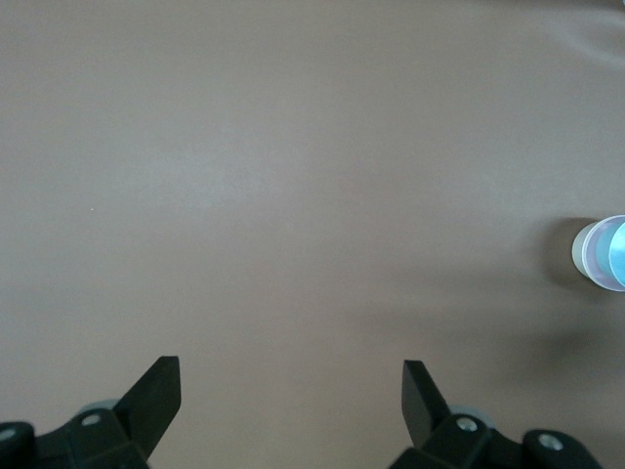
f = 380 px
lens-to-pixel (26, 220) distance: 66.7 centimeters
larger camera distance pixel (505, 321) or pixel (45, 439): pixel (505, 321)
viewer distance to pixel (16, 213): 66.7 centimeters
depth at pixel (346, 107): 63.5 centimeters
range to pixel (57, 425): 68.3 centimeters
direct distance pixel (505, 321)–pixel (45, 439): 67.3 centimeters
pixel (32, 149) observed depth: 66.0 centimeters
